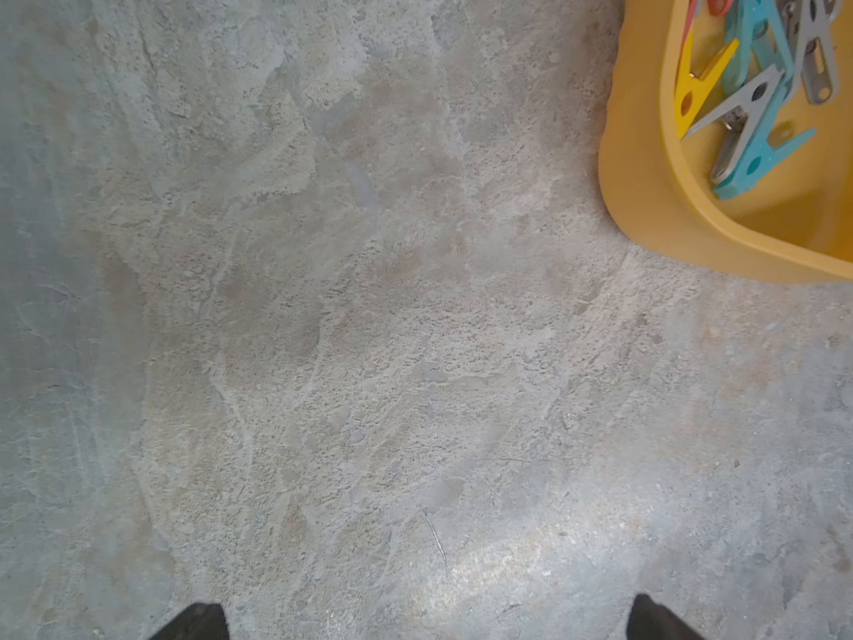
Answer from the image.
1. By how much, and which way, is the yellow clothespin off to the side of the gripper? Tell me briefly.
Something like 12.8 cm to the right.
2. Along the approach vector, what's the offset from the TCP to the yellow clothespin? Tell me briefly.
18.9 cm from the fingertips.
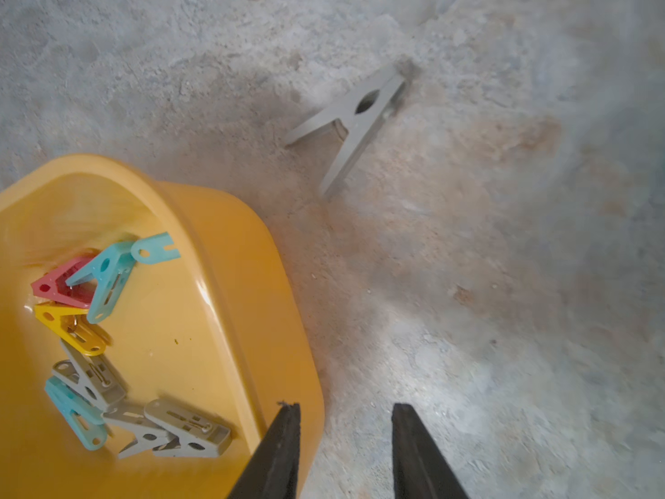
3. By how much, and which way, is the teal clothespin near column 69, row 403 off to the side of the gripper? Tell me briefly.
Something like 18.1 cm to the left.
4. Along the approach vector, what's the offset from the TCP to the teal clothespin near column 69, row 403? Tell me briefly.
6.9 cm from the fingertips.
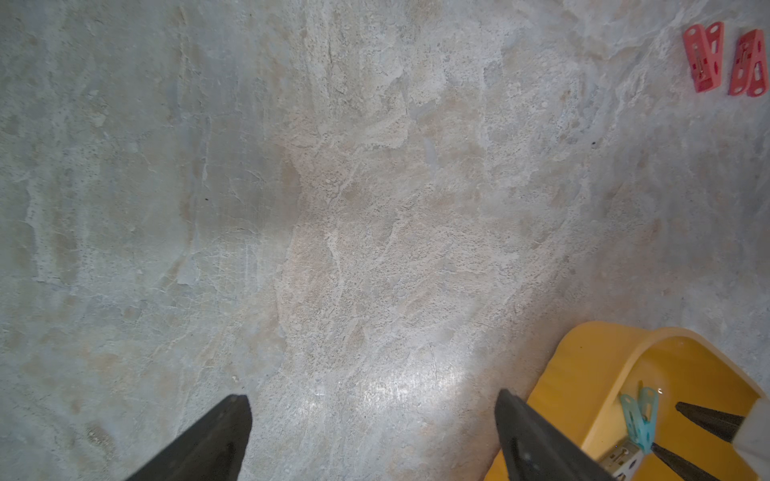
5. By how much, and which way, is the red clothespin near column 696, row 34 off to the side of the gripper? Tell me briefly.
Something like 29.5 cm to the right.
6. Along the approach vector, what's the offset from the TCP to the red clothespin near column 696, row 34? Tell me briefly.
24.4 cm from the fingertips.
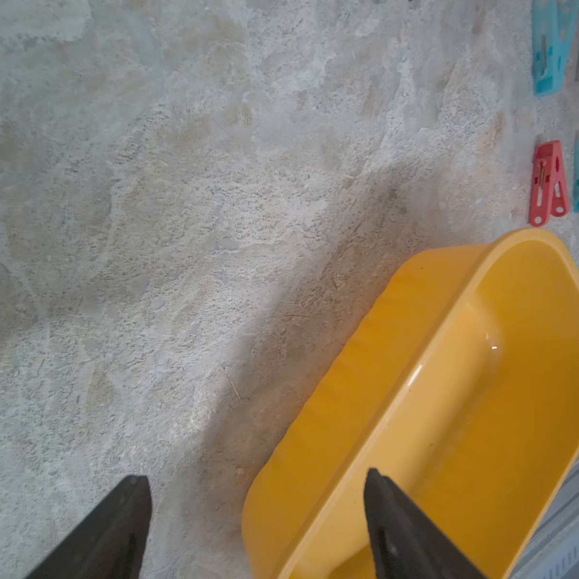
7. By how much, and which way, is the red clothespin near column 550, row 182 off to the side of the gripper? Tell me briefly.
Something like 21.9 cm to the right.
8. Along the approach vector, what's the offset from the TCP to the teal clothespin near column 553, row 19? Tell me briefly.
22.4 cm from the fingertips.
